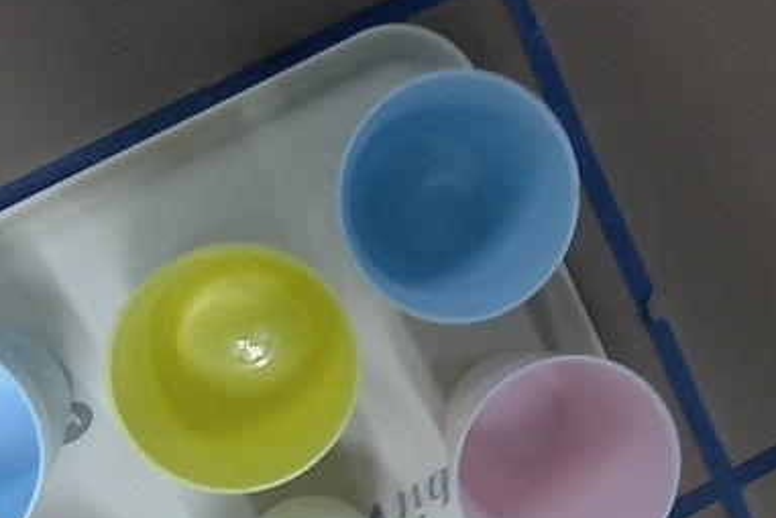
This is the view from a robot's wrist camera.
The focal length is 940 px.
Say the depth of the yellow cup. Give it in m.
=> roughly 0.354 m
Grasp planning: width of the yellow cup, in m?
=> roughly 0.077 m
